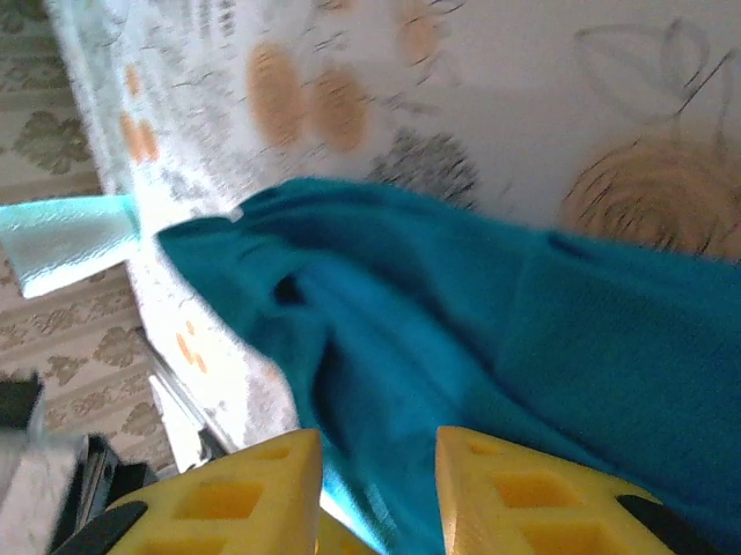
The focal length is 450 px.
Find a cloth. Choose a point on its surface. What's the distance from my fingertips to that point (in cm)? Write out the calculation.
Where the fingertips would meet: at (379, 449), depth: about 9.3 cm
Cloth: at (60, 242), depth: about 36.5 cm
Forward = object depth - fingertip depth = 36.5 - 9.3 = 27.2 cm
Right of the fingertips: about -25.7 cm
Down from the fingertips: about -6.4 cm
Straight-line distance = sqrt(forward^2 + right^2 + down^2) = sqrt(27.2^2 + (-25.7)^2 + (-6.4)^2) = 38.0 cm
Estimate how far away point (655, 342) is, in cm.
8.4
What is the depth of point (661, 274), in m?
0.086
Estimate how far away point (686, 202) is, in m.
0.090
